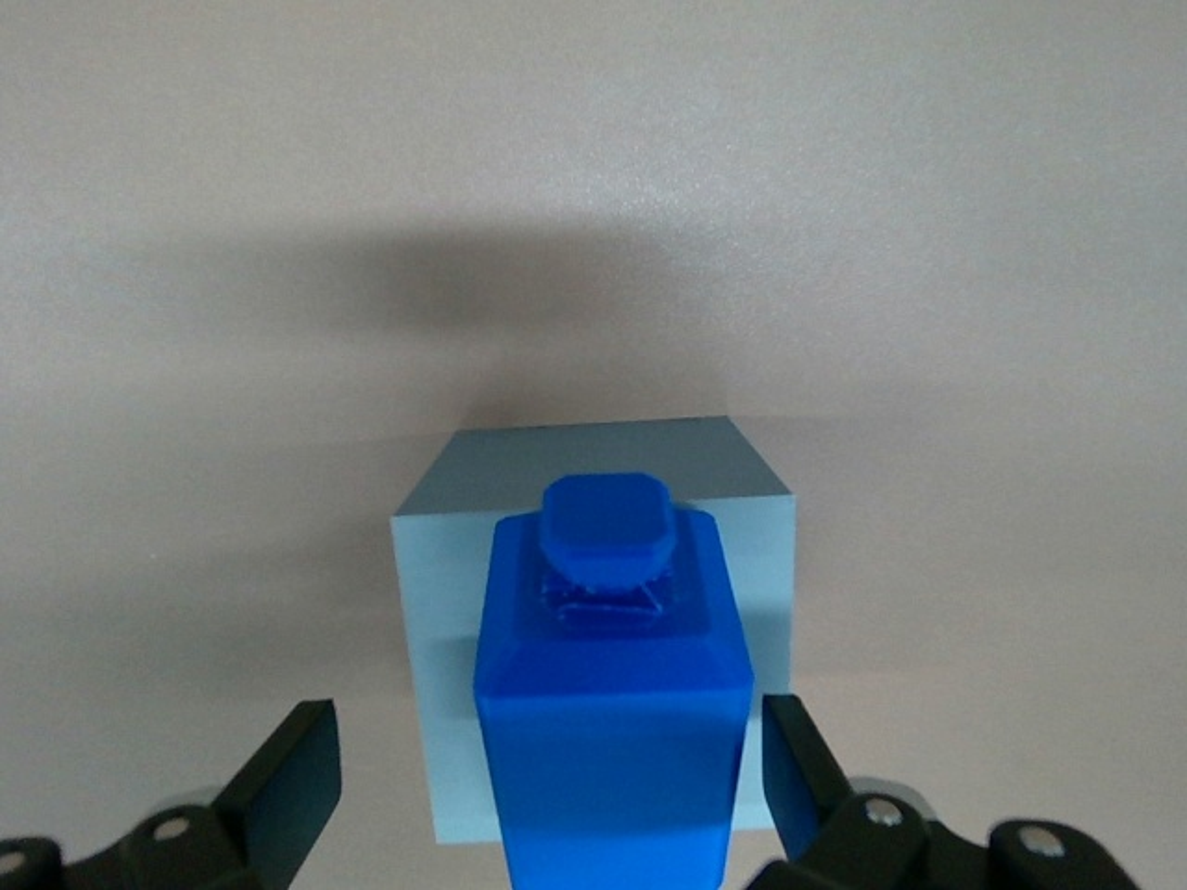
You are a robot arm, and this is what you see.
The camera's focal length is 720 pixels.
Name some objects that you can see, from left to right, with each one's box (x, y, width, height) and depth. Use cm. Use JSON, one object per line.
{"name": "light blue box", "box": [391, 417, 405, 427], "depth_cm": 16.1}
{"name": "blue plastic bottle", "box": [475, 473, 278, 417], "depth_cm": 11.5}

